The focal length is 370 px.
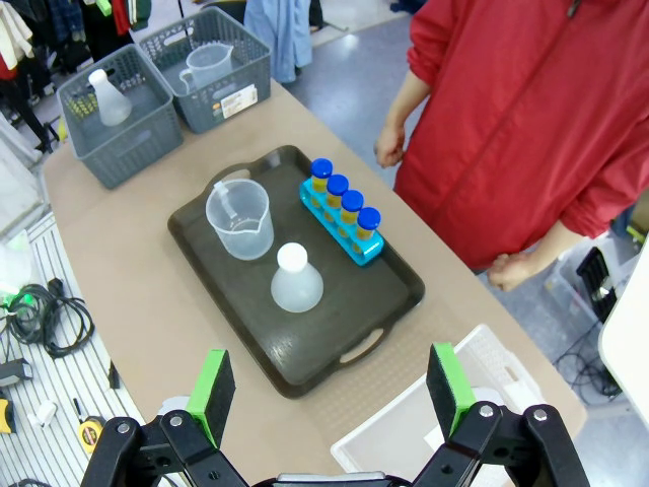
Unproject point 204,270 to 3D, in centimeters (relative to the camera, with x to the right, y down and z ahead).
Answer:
(-20.5, 3.4, 60.1)

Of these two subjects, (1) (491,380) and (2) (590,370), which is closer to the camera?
(1) (491,380)

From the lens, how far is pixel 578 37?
355 millimetres

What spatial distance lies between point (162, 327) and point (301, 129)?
0.48 m

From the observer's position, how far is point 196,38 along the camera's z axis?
31.85 inches

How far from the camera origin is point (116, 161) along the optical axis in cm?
62.8

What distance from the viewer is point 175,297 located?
0.59 meters

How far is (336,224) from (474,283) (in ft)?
0.87

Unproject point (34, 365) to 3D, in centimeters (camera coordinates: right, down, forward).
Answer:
(-68.7, 27.3, 64.5)

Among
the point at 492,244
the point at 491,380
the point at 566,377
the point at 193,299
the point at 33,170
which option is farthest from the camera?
the point at 33,170

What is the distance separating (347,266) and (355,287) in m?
0.04

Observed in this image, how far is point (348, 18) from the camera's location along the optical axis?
7.974 ft

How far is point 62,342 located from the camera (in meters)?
0.68

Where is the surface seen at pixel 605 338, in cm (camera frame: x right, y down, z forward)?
(55.5, 17.4, 56.3)

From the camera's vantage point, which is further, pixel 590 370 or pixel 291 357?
pixel 590 370

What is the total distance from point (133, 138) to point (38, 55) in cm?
239.3

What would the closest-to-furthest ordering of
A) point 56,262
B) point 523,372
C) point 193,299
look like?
point 523,372, point 193,299, point 56,262

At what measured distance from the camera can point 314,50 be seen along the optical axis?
7.339 feet

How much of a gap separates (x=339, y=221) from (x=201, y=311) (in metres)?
0.27

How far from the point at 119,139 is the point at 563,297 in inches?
73.31

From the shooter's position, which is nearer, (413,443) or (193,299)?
(413,443)

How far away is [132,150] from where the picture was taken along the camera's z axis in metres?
0.64

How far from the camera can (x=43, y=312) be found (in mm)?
666
